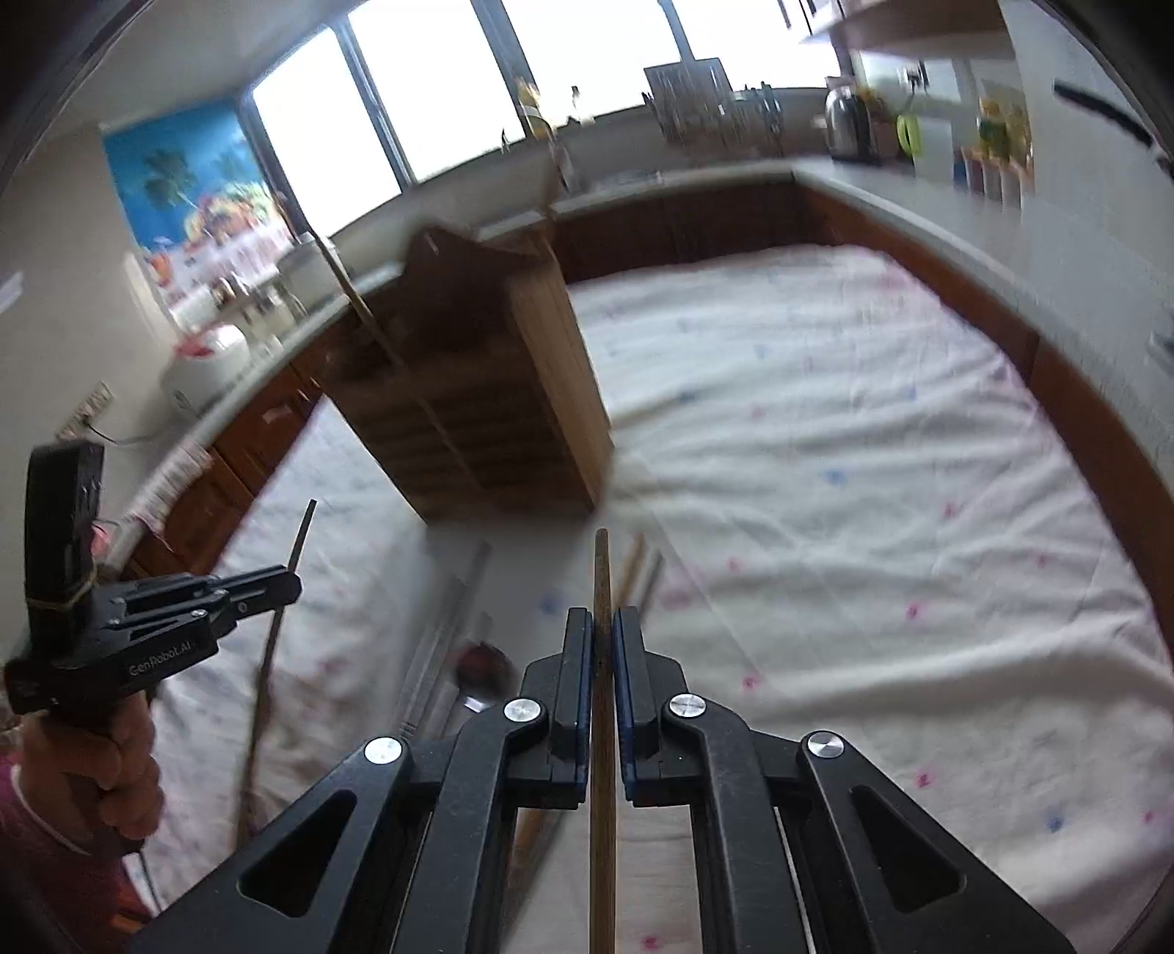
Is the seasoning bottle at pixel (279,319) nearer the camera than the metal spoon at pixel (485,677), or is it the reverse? the metal spoon
